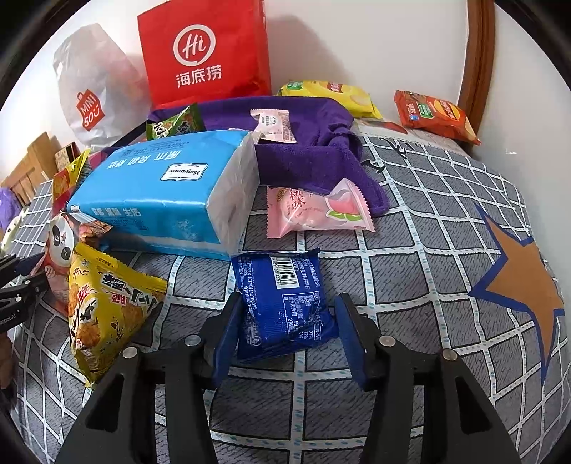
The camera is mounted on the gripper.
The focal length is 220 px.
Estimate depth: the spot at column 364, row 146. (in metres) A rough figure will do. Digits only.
0.23
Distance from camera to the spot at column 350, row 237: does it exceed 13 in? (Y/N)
N.
